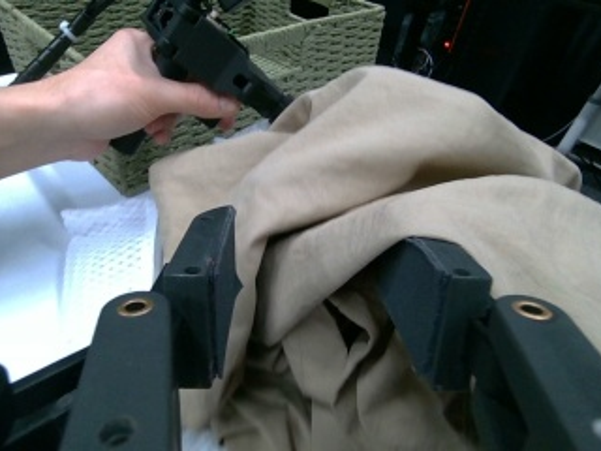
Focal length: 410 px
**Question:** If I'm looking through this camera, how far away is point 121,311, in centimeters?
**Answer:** Approx. 6.8 cm.

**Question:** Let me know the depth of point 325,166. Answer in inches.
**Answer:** Approx. 4.7 in.

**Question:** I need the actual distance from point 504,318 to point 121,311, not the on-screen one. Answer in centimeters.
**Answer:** Approx. 6.4 cm.

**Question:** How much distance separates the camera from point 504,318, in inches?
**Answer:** Approx. 2.7 in.

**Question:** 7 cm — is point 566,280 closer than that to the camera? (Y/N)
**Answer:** N.

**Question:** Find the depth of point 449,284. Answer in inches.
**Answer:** Approx. 3.0 in.

